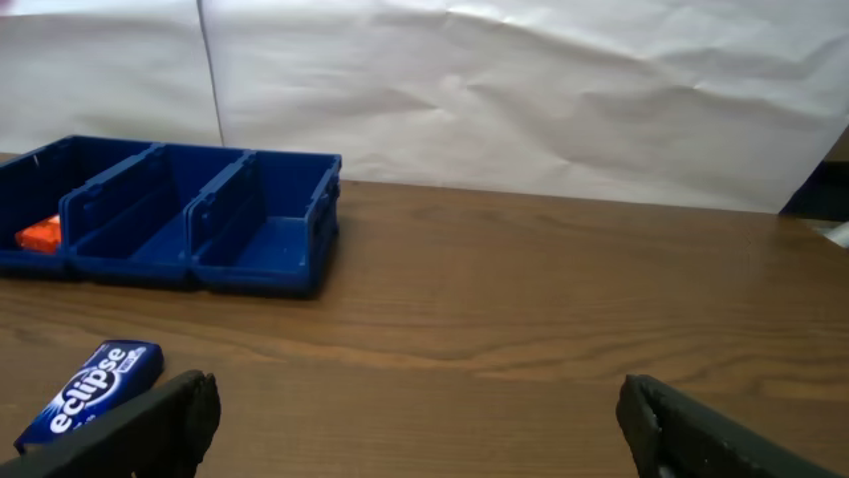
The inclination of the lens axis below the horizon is 30 degrees.
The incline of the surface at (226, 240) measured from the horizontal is 87 degrees.
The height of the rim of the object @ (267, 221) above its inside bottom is 3 inches.
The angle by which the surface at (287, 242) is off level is 1 degree.
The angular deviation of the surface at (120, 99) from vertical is 1 degree.
